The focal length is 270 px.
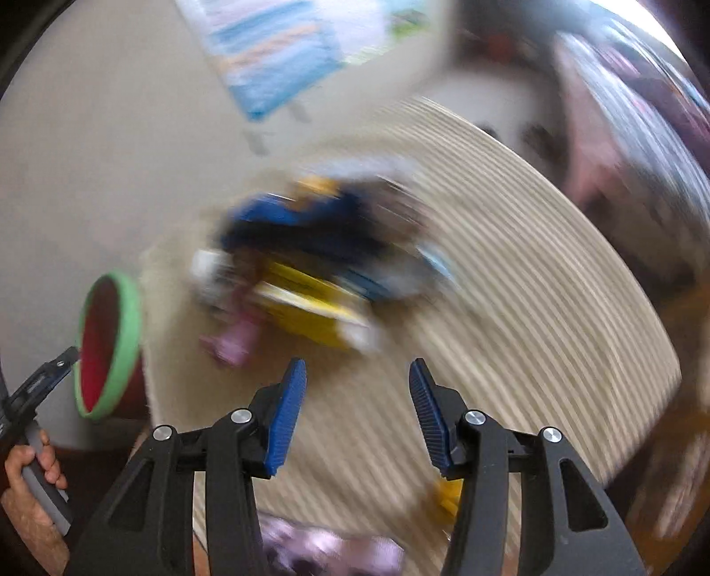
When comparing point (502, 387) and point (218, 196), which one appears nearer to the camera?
point (502, 387)

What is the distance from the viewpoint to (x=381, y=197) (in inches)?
6.90

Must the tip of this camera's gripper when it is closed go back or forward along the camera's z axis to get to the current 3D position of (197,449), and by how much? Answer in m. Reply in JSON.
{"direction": "back", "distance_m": 0.064}

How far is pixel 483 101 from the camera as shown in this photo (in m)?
1.034

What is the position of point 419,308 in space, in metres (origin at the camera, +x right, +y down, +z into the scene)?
(0.050, 0.006, 0.211)

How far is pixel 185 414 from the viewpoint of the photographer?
0.215m

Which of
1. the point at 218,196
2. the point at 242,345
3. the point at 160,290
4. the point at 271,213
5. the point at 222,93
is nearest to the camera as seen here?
the point at 271,213

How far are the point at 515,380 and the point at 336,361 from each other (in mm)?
139

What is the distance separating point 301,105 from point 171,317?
0.689m

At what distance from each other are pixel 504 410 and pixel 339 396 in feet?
0.407

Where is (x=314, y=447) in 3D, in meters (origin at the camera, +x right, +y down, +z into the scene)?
(-0.032, 0.112, 0.184)

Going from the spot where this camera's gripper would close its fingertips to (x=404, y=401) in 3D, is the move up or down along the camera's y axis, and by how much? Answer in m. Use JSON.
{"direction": "down", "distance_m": 0.037}

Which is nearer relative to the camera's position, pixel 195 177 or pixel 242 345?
pixel 242 345

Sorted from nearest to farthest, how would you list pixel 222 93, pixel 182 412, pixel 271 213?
pixel 271 213
pixel 182 412
pixel 222 93

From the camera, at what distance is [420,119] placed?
0.318 m

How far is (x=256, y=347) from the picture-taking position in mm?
229

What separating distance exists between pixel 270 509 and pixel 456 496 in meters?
0.146

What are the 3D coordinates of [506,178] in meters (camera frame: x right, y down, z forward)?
(0.165, -0.134, 0.247)

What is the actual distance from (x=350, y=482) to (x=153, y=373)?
0.246 m

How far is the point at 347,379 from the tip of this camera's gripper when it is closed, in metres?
0.076

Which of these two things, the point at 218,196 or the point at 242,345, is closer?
the point at 242,345

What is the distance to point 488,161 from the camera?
0.261 meters

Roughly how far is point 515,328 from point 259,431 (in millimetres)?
192

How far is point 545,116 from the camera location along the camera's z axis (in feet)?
2.986

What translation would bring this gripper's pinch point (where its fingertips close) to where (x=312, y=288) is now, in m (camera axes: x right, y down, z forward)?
(-0.029, -0.044, 0.043)

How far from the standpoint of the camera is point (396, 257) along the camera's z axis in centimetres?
19.6

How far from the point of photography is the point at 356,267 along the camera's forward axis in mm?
190
